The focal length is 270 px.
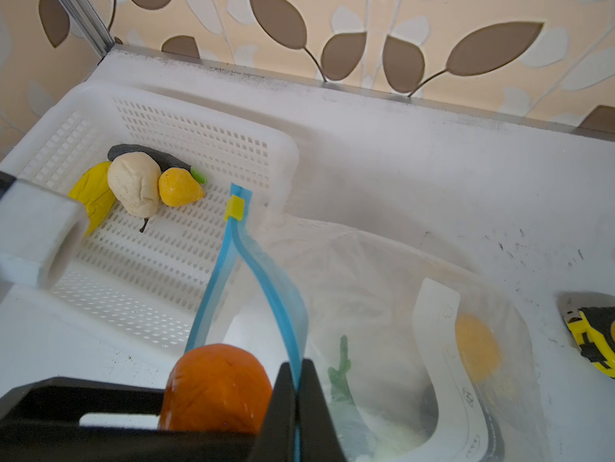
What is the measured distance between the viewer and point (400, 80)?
1.587ft

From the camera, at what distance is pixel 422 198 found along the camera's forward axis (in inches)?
16.11

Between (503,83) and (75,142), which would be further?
(503,83)

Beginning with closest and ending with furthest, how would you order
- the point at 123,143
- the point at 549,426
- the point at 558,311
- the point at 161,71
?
the point at 549,426, the point at 558,311, the point at 123,143, the point at 161,71

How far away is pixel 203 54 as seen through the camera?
0.550 metres

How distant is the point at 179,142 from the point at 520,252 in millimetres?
505

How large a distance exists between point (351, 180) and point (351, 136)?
0.080 meters

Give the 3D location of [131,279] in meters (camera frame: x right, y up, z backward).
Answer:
(-0.244, -0.063, -0.368)

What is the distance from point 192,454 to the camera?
0.085 m

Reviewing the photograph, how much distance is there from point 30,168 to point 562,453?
0.701 m

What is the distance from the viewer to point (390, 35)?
1.397 feet

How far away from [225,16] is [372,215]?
0.424 meters

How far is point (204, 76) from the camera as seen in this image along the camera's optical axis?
0.519 metres

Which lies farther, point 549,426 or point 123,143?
point 123,143

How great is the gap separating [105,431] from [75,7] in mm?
765

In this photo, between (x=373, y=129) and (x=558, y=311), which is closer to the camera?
(x=558, y=311)

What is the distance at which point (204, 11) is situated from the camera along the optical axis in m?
0.471

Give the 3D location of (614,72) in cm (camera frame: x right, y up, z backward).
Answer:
(43.0, 20.9, -39.0)

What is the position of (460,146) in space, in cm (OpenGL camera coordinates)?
(24.5, 12.8, -44.2)

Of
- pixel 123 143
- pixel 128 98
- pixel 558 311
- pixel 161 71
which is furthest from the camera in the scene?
pixel 161 71

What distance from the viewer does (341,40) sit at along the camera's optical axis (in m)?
0.452

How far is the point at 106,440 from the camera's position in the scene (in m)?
0.078

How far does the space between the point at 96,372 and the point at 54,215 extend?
34.0 centimetres
